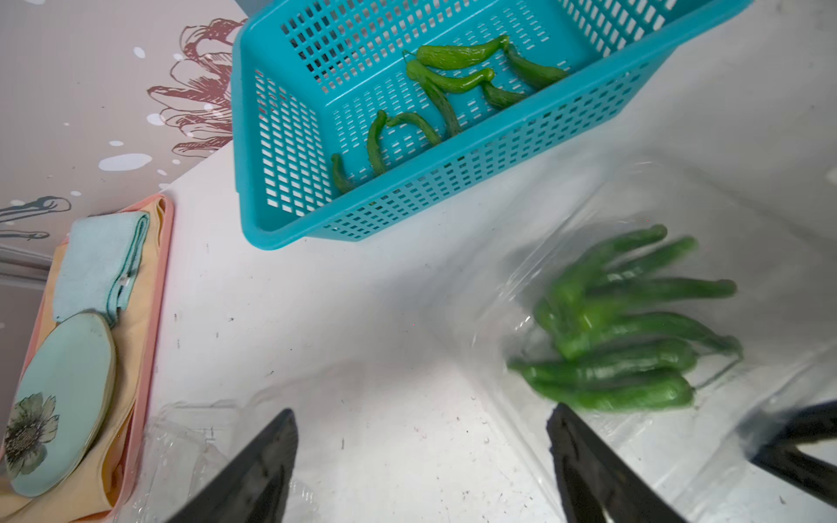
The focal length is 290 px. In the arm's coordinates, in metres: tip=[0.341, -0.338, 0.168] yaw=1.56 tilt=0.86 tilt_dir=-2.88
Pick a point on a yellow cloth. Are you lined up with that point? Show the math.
Yellow cloth: pixel (85, 494)
Where the gripper would land if lowered vertically: (475, 391)
Error right in the picture ~ -0.412 m
Error up in the picture ~ -0.101 m
Picture right, in the arm's axes = (cos(yaw), sin(yaw)) = (cos(1.56), sin(1.56)) = (0.011, 1.000)
Picture up, in the arm's axes = (-sin(yaw), cos(yaw)) = (-1.000, 0.011)
Move = error right * picture right + error up * picture up = -0.412 * (0.011, 1.000) + (-0.101) * (-1.000, 0.011) = (0.096, -0.413) m
Target = tip + move = (0.341, -0.338) + (0.096, -0.413) = (0.437, -0.751) m
Distance to move = sqrt(0.096**2 + (-0.413)**2) = 0.424 m
Lined up (within 0.02 m)? 0.424 >= 0.02, so no
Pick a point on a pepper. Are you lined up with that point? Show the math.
Pepper: pixel (443, 57)
Where the gripper would land if lowered vertically: (475, 391)
Error right in the picture ~ -0.009 m
Error up in the picture ~ 0.310 m
Picture right, in the arm's axes = (cos(yaw), sin(yaw)) = (cos(1.56), sin(1.56)) = (0.011, 1.000)
Picture up, in the arm's axes = (-sin(yaw), cos(yaw)) = (-1.000, 0.011)
Move = error right * picture right + error up * picture up = -0.009 * (0.011, 1.000) + 0.310 * (-1.000, 0.011) = (-0.310, -0.006) m
Target = tip + move = (0.341, -0.338) + (-0.310, -0.006) = (0.031, -0.344) m
Distance to move = sqrt((-0.310)**2 + (-0.006)**2) = 0.310 m
Lined up (within 0.02 m)? 0.310 >= 0.02, so no
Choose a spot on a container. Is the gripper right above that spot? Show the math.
Container: pixel (675, 445)
Where the gripper would land if lowered vertically: (475, 391)
Error right in the picture ~ 0.125 m
Error up in the picture ~ -0.029 m
Picture right, in the arm's axes = (cos(yaw), sin(yaw)) = (cos(1.56), sin(1.56)) = (0.011, 1.000)
Picture up, in the arm's axes = (-sin(yaw), cos(yaw)) = (-1.000, 0.011)
Move = error right * picture right + error up * picture up = 0.125 * (0.011, 1.000) + (-0.029) * (-1.000, 0.011) = (0.030, 0.125) m
Target = tip + move = (0.341, -0.338) + (0.030, 0.125) = (0.371, -0.213) m
Distance to move = sqrt(0.030**2 + 0.125**2) = 0.129 m
Lined up (within 0.02 m)? 0.129 >= 0.02, so no
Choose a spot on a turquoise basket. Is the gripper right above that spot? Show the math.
Turquoise basket: pixel (318, 64)
Where the gripper would land if lowered vertically: (475, 391)
Error right in the picture ~ -0.156 m
Error up in the picture ~ 0.334 m
Picture right, in the arm's axes = (cos(yaw), sin(yaw)) = (cos(1.56), sin(1.56)) = (0.011, 1.000)
Picture up, in the arm's axes = (-sin(yaw), cos(yaw)) = (-1.000, 0.011)
Move = error right * picture right + error up * picture up = -0.156 * (0.011, 1.000) + 0.334 * (-1.000, 0.011) = (-0.336, -0.152) m
Target = tip + move = (0.341, -0.338) + (-0.336, -0.152) = (0.005, -0.490) m
Distance to move = sqrt((-0.336)**2 + (-0.152)**2) = 0.369 m
Lined up (within 0.02 m)? 0.369 >= 0.02, so no
